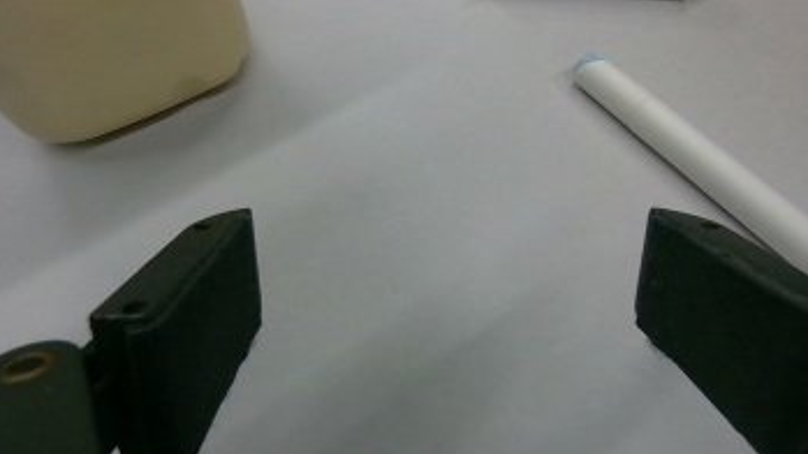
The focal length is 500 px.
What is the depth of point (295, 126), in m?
0.18
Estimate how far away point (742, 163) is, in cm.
16.4
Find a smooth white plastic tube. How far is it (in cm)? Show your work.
Location: (797, 237)
Edge pixels: (729, 210), (756, 178)
Apparent size = sqrt((756 - 729)^2 + (210 - 178)^2) = 42 px
True size: about 1.2 cm
Distance from the camera = focal length * true size / apparent size = 500 * 1.2 / 42 = 14.3 cm
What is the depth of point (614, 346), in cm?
13.1
